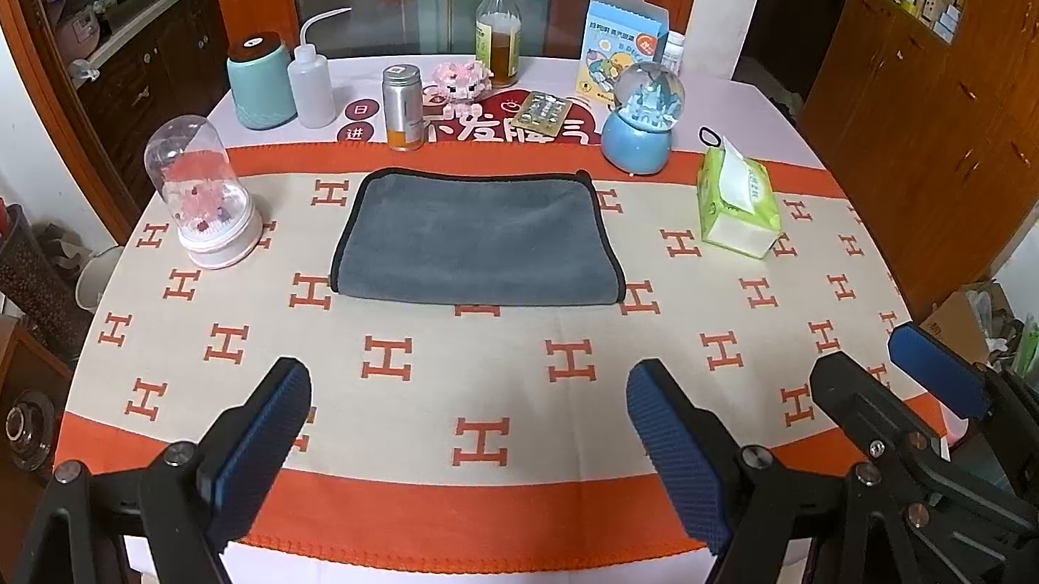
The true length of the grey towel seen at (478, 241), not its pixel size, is 0.298 m.
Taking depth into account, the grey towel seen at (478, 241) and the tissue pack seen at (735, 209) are 0.315 m apart.
